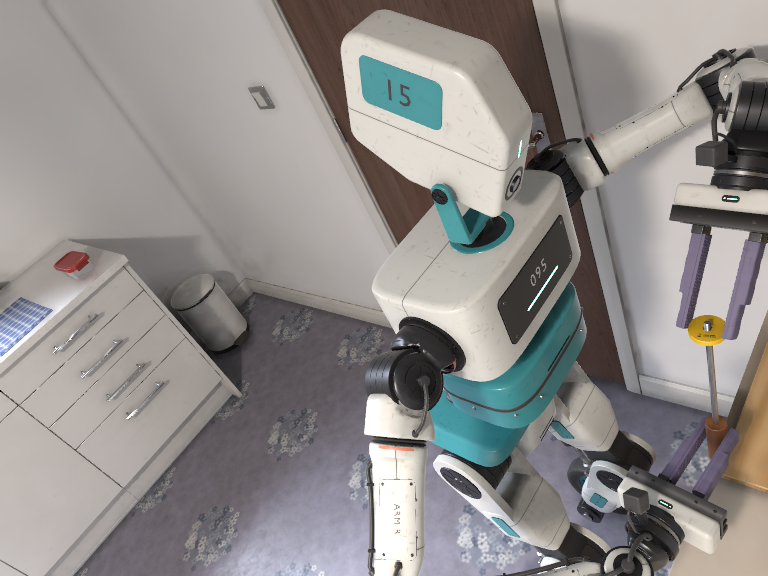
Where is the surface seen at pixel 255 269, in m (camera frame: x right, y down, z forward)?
(-0.706, -0.102, 3.283)

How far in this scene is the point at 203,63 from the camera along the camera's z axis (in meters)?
2.155

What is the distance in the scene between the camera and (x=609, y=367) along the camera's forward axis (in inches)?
80.63

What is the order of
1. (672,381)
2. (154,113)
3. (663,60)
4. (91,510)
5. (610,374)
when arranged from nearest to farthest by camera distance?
(663,60), (672,381), (610,374), (91,510), (154,113)

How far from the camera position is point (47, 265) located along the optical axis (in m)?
2.548

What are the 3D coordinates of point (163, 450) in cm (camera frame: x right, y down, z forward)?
(-98.5, 72.6, 266.9)

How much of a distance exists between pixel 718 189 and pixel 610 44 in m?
0.668

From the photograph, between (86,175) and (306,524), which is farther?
(86,175)

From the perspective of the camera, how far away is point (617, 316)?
181.3cm

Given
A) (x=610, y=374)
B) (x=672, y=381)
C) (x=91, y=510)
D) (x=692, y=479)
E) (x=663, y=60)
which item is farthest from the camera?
(x=91, y=510)

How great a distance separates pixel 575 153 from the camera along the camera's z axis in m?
1.024

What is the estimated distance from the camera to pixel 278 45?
72.79 inches

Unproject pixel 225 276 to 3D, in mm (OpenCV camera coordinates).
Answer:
(-894, -65, 3368)

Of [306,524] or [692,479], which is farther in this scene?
[306,524]

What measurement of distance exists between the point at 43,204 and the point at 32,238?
6.17 inches

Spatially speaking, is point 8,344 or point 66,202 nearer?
point 8,344

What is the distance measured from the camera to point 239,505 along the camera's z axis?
7.780ft

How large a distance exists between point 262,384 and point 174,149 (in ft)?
3.878

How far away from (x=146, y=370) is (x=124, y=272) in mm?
426

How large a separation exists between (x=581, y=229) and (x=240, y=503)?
1.675 m

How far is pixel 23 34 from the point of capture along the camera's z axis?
2.479 metres

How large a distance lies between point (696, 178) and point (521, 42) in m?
0.501

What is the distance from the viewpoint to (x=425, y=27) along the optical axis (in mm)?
728
